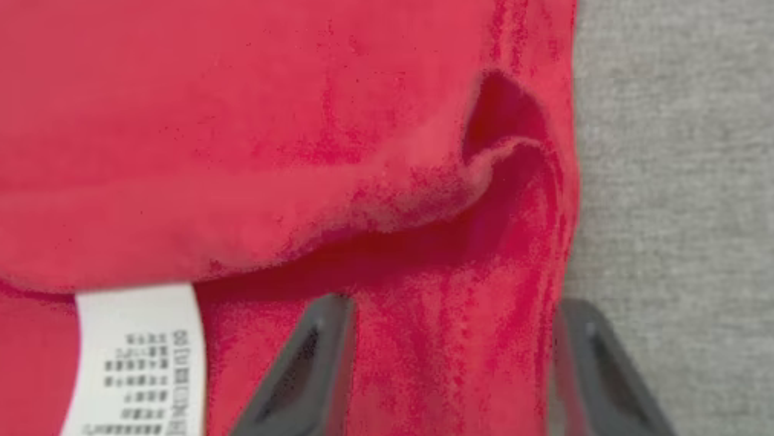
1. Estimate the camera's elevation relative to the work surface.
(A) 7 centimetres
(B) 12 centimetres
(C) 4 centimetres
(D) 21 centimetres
B
